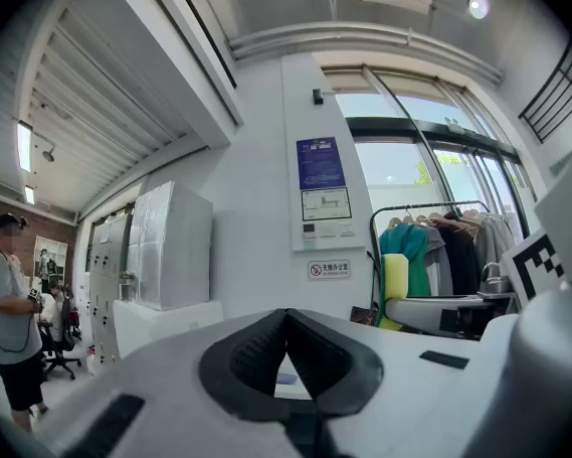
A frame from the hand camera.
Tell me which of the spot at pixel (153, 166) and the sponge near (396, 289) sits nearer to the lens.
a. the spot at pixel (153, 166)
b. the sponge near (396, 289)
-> b
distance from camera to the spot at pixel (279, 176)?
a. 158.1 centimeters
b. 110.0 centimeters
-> b
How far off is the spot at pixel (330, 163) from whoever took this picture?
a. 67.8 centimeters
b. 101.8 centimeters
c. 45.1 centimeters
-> b
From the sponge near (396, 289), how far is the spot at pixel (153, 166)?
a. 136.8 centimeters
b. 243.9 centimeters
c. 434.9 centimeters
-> b
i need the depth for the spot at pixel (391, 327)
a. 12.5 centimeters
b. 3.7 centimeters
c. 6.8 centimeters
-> a
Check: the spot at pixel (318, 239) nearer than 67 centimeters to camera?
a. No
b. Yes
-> a
